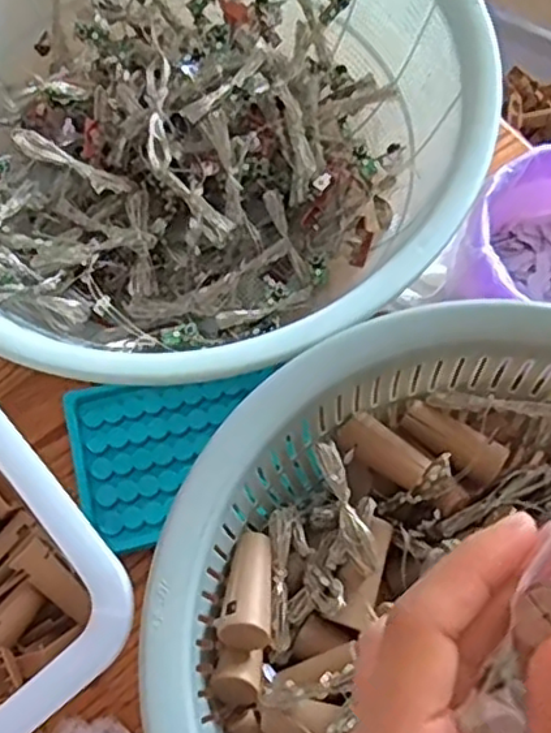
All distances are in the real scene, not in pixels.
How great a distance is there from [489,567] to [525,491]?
0.641ft

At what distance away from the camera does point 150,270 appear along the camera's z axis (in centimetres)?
43.6

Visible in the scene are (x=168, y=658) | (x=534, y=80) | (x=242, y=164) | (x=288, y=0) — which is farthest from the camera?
(x=534, y=80)

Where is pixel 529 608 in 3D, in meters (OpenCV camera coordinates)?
(0.060, 0.058, 0.181)

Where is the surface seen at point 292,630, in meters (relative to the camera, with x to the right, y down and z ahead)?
(0.007, 0.117, 0.329)

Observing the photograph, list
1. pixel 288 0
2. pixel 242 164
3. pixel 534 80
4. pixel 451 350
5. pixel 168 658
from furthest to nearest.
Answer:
pixel 534 80 > pixel 288 0 > pixel 242 164 > pixel 451 350 > pixel 168 658

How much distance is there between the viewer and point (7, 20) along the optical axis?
46.2cm

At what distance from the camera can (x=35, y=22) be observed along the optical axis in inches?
18.75

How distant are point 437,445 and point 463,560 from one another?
0.604 ft

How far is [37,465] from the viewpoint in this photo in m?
0.315

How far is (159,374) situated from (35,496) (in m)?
0.075

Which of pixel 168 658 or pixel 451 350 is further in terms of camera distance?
pixel 451 350

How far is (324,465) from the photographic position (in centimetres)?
33.7

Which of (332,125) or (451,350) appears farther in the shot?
(332,125)

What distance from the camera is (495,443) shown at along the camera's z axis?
362 mm

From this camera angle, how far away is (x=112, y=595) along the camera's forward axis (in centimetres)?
29.1

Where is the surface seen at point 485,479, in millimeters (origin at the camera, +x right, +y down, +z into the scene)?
(98, 54, 359)

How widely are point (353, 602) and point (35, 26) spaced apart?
15.61 inches

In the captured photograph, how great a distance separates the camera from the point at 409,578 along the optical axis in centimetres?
33.5

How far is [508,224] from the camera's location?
0.450 m

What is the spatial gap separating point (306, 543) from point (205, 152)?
0.226m

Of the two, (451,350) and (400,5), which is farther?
(400,5)

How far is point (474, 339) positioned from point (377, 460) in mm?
70
